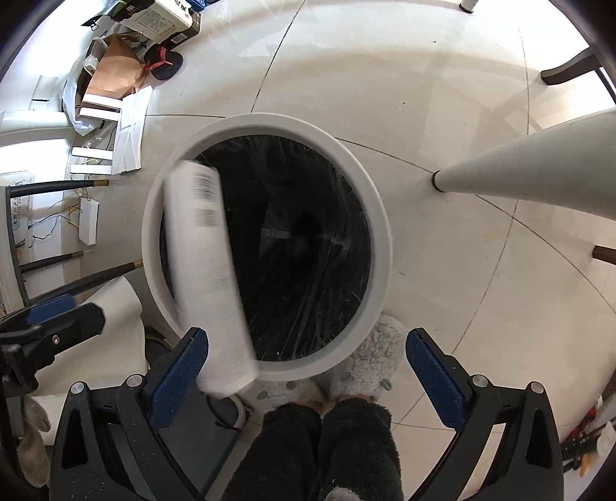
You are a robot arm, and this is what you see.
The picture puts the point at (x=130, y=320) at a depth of 0.437 m.
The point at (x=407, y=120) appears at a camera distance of 0.353 m.
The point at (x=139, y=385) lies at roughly 0.061 m from the camera.
